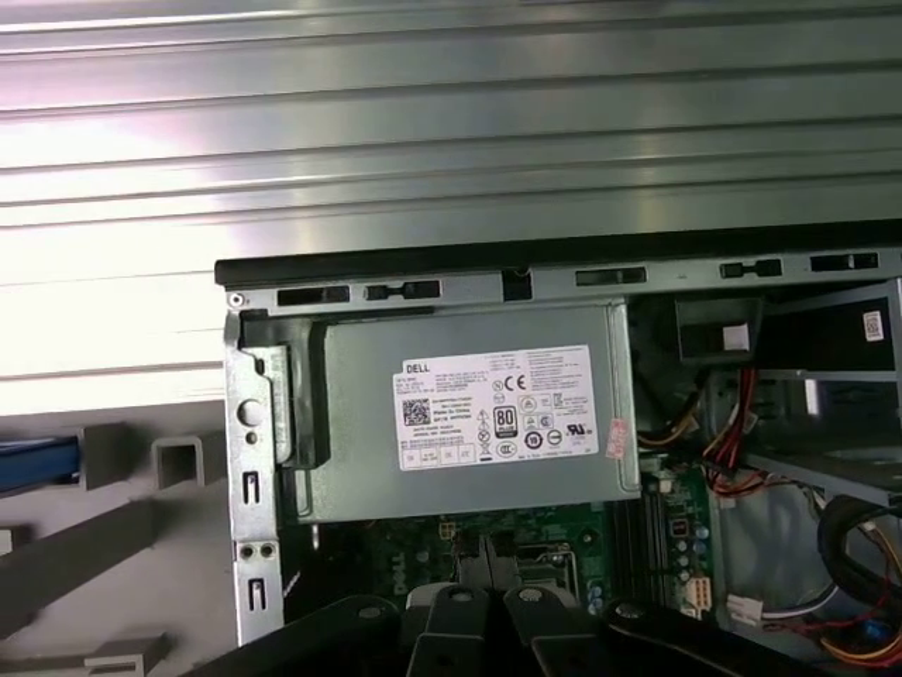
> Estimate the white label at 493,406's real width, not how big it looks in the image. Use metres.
The white label at 493,406: about 0.042 metres.
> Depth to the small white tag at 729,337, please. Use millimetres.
About 223 millimetres.
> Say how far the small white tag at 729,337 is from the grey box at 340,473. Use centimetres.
Straight line: 16.3 centimetres.
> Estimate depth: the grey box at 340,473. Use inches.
It's about 8.4 inches away.
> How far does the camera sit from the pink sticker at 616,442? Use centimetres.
21.6 centimetres from the camera.
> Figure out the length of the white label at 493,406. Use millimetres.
Roughly 77 millimetres.
